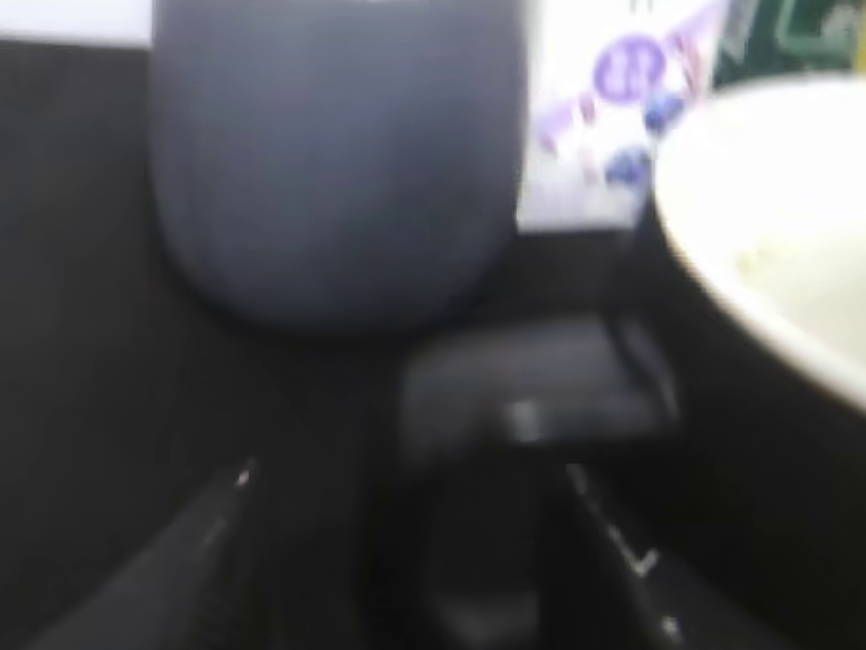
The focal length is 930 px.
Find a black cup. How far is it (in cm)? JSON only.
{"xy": [338, 56], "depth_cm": 17.4}
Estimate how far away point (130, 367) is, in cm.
20.3
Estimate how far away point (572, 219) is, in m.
0.260
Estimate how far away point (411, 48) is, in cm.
17.7
